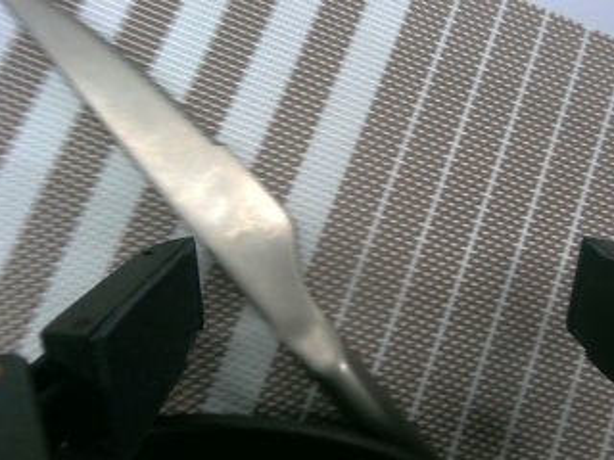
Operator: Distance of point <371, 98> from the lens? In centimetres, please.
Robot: 11.0 cm
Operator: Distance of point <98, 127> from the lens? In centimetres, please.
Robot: 11.0 cm
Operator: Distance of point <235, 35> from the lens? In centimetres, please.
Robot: 11.2 cm
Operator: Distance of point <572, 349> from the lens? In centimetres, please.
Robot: 10.3 cm
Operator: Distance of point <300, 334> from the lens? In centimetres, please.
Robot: 10.3 cm
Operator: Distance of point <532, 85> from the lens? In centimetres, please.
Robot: 11.0 cm
